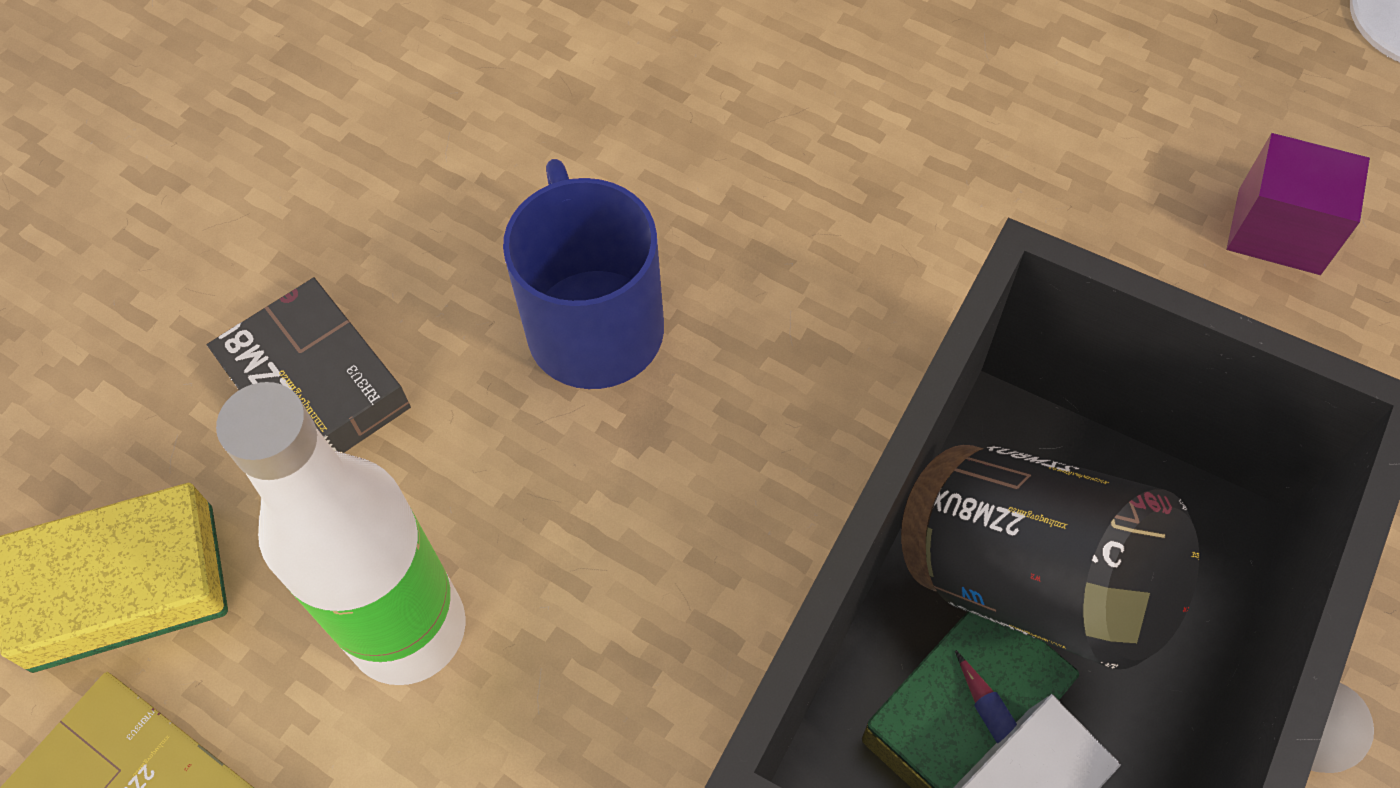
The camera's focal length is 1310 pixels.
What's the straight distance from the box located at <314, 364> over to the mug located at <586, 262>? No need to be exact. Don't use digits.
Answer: sixteen centimetres
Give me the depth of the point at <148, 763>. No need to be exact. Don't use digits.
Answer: sixty-two centimetres
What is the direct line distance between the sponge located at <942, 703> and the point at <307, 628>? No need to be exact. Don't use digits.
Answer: thirty-one centimetres
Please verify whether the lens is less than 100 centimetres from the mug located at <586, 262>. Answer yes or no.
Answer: yes
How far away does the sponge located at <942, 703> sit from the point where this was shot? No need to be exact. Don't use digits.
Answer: fifty-nine centimetres
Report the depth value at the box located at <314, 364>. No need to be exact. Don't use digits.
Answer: seventy centimetres
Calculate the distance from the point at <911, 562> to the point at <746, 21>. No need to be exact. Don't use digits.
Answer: forty centimetres
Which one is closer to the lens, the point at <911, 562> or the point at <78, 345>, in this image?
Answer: the point at <911, 562>
